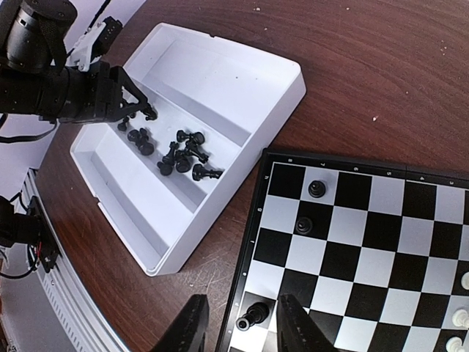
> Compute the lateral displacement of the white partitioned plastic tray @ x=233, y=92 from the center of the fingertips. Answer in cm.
left by 0.9 centimeters
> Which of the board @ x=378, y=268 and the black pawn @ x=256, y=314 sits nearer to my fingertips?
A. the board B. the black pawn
B.
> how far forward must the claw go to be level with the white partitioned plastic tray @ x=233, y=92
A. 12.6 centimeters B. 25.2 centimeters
B.
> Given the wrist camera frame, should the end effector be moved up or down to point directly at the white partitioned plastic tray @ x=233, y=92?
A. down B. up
B.
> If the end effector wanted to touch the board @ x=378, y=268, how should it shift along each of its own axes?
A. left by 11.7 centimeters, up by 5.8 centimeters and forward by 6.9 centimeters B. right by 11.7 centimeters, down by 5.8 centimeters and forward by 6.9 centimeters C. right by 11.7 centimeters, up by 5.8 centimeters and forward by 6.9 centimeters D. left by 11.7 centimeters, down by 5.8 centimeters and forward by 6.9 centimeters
B.
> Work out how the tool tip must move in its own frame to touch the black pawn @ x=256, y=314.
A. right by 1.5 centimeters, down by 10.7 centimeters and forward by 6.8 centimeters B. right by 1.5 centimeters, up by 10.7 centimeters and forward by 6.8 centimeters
A.
